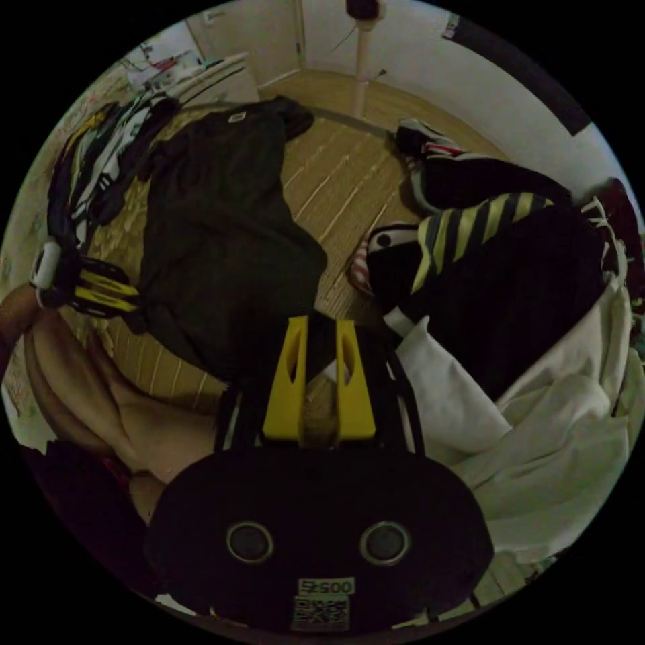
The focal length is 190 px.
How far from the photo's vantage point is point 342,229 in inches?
12.23

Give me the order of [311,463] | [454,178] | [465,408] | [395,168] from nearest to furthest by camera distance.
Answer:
[311,463], [465,408], [454,178], [395,168]

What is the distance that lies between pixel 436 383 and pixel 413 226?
0.757 feet

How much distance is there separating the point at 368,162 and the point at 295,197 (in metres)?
0.183

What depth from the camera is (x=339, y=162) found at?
1.012 feet

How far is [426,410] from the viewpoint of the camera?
0.155 metres

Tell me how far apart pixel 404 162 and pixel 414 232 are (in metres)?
0.243

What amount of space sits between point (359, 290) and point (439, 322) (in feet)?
0.548

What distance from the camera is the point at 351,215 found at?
31.0cm

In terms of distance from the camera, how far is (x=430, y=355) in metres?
0.151

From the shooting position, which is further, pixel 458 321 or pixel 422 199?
pixel 422 199

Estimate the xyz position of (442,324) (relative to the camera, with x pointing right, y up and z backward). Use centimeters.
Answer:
(11.4, 0.0, -16.1)

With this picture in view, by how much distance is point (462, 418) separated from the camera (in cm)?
12.8

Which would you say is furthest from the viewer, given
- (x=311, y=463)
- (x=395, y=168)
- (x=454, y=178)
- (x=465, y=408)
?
(x=395, y=168)

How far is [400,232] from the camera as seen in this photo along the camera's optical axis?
0.815 ft

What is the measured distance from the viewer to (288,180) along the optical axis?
0.309m

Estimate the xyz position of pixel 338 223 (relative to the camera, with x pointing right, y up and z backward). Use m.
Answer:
(0.026, 0.183, -0.310)

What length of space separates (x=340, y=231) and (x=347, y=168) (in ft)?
0.521

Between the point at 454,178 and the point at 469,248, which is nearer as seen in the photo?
the point at 469,248

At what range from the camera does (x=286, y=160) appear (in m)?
0.308

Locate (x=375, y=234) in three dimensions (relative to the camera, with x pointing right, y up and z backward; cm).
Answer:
(8.1, 14.1, -26.9)

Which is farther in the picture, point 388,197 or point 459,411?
point 388,197

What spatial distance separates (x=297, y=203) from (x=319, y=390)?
1.101 feet
